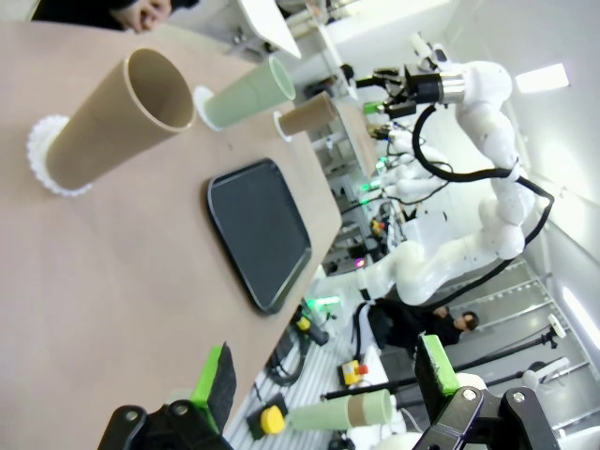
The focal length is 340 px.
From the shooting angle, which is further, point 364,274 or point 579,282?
point 579,282

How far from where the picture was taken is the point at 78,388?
247mm

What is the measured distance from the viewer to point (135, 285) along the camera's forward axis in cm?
35.7

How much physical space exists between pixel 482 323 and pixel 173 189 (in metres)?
4.451

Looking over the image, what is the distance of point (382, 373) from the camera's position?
137.4cm

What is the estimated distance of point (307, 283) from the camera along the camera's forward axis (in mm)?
780

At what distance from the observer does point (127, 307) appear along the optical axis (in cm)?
33.7

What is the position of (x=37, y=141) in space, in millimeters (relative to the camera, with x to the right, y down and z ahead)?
(-276, -94, 275)

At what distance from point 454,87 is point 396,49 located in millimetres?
4165

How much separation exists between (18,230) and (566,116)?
375.1 cm

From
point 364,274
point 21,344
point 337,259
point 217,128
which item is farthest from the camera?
point 337,259

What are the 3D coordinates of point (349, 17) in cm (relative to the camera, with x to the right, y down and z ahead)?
(54.3, -235.4, 324.1)

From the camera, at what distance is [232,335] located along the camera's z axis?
48.8 centimetres

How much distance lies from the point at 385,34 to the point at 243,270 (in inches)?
152.33

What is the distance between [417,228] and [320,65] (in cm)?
234.2

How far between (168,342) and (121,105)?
10.82 inches

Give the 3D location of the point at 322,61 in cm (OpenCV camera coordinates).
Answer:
(27.2, -200.9, 372.0)

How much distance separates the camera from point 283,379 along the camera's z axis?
81.5 cm

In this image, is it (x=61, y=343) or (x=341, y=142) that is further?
(x=341, y=142)

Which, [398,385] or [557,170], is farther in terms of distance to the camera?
[557,170]

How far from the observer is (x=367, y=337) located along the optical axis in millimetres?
1422

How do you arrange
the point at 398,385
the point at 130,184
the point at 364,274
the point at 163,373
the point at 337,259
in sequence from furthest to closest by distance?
the point at 337,259
the point at 364,274
the point at 398,385
the point at 130,184
the point at 163,373

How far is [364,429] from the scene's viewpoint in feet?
3.314
